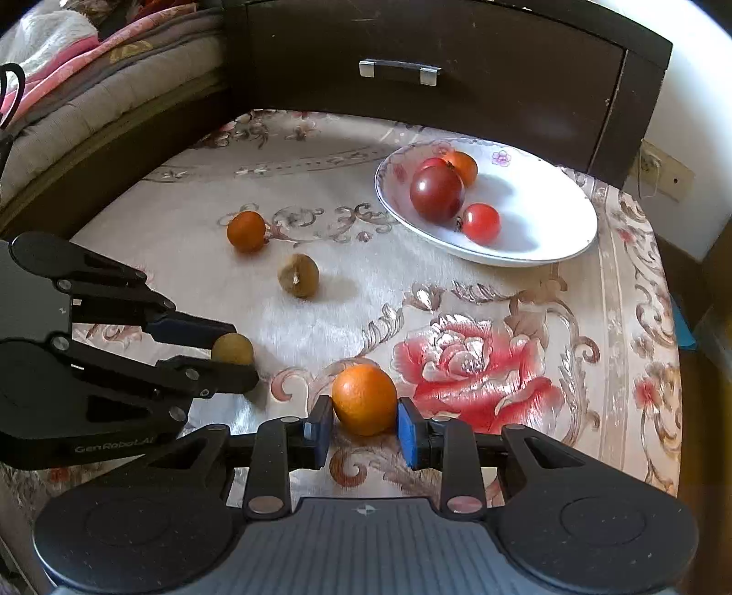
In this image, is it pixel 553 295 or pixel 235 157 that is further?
pixel 235 157

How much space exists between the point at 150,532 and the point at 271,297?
0.631ft

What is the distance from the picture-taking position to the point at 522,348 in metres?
0.192

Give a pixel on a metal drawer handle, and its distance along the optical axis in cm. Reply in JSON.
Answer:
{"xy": [400, 70], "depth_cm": 29.0}

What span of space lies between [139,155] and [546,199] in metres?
0.483

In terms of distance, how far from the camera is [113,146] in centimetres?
29.5

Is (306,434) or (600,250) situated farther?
(600,250)

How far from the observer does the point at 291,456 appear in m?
0.095

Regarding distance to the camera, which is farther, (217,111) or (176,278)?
(217,111)

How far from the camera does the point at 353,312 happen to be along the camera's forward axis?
0.702 feet

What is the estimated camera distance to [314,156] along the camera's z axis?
33.7 centimetres

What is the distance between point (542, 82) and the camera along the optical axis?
0.245 metres

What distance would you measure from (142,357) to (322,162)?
260 mm

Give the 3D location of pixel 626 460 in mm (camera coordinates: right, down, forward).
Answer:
(148, 79, 140)

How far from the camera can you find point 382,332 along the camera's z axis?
8.04 inches

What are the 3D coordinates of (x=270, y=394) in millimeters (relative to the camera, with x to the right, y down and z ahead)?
(-54, 40, 180)

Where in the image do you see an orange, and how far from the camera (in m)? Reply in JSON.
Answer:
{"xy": [364, 398], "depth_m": 0.135}

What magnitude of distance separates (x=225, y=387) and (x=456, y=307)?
0.146 m

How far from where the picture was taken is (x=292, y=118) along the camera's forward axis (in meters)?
0.386
